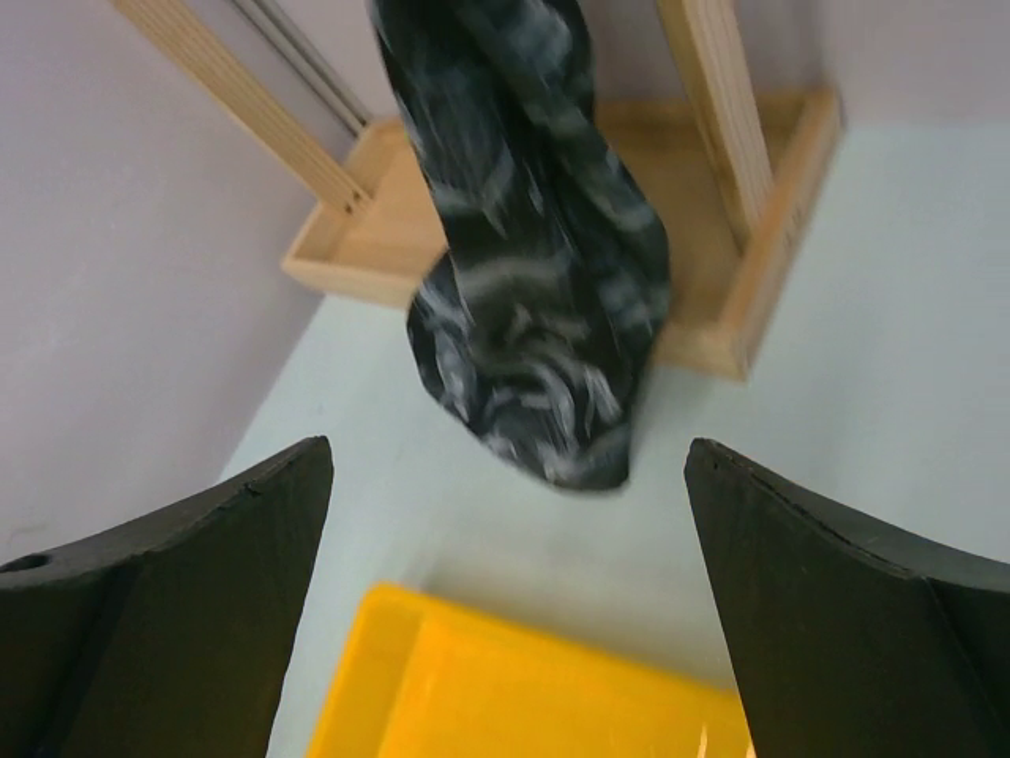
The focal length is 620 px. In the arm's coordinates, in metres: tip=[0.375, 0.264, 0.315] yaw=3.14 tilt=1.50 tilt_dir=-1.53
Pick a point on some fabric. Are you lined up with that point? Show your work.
Fabric: at (534, 322)
Going straight down, the gripper lands at: (761, 658)
Offset right in the image ≈ -0.059 m
Offset up in the image ≈ 0.163 m
Image right, in the arm's axes = (cos(yaw), sin(yaw)) = (cos(3.14), sin(3.14)) = (-1.000, 0.002)
Image up, in the arm's axes = (-sin(yaw), cos(yaw)) = (-0.002, -1.000)
Move = offset right * image right + offset up * image up = -0.059 * (-1.000, 0.002) + 0.163 * (-0.002, -1.000) = (0.059, -0.163) m
Target = tip + move = (0.375, 0.264) + (0.059, -0.163) = (0.434, 0.101) m
Distance to move = sqrt(0.059^2 + (-0.163)^2) = 0.173 m
Lined up (within 0.02 m)? 0.173 >= 0.02, so no
